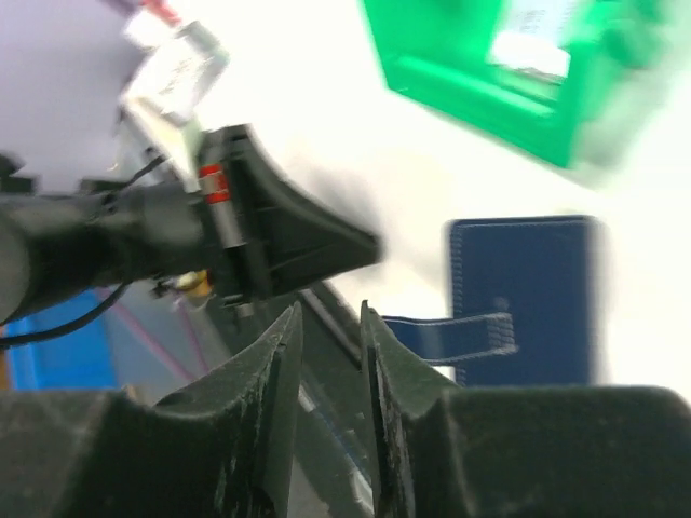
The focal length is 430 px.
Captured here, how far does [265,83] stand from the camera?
383 millimetres

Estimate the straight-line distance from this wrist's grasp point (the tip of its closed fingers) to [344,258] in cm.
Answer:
13.6

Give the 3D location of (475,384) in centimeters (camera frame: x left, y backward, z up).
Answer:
(-7.2, -24.0, -7.0)

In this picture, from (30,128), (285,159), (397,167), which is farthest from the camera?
(30,128)

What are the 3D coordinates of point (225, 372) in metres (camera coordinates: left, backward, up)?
(0.026, -0.090, -0.024)

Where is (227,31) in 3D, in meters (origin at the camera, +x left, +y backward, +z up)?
(0.122, -0.421, 0.230)

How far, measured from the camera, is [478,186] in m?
0.248

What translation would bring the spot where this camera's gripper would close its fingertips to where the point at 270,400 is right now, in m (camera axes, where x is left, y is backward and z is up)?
(0.009, 0.065, -0.008)

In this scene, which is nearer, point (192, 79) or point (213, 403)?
point (213, 403)

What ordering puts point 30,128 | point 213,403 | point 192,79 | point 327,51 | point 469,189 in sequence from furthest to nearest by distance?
1. point 30,128
2. point 327,51
3. point 469,189
4. point 192,79
5. point 213,403

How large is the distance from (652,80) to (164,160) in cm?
49.0

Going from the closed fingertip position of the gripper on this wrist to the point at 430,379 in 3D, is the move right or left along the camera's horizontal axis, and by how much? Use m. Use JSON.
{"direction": "right", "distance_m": 0.022}

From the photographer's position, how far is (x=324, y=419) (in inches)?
13.94

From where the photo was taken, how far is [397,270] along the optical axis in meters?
0.292

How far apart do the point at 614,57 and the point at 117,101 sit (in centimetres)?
63.2

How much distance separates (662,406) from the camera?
0.110ft

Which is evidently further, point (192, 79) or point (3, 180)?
point (3, 180)

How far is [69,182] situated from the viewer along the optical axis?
2.083 ft

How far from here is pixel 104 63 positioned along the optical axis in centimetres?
56.5

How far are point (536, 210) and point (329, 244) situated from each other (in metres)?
0.123

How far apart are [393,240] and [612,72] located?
15.3 centimetres

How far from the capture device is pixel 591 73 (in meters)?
0.148

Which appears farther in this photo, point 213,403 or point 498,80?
point 498,80

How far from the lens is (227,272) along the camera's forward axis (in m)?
0.242

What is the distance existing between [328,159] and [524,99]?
177 mm

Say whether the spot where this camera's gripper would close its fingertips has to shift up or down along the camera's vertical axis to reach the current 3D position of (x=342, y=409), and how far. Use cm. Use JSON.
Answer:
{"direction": "down", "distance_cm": 9.9}

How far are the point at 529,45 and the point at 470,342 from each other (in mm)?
162
